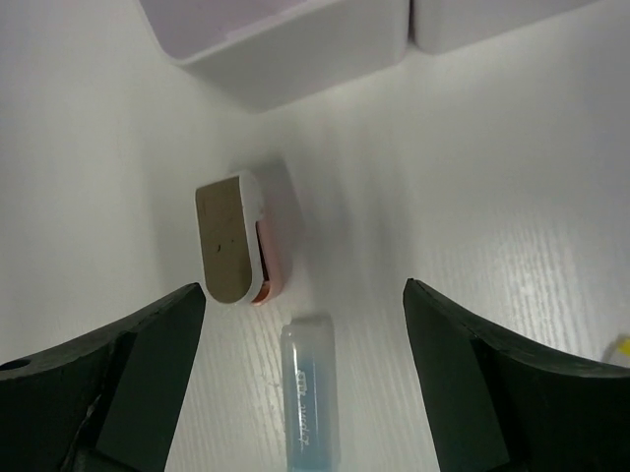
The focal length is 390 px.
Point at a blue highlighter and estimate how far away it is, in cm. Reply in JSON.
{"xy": [307, 341], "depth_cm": 19.9}
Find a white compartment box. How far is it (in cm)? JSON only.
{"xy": [272, 53], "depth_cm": 15.1}
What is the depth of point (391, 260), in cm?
19.7
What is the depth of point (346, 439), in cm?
20.5
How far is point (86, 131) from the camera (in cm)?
23.8
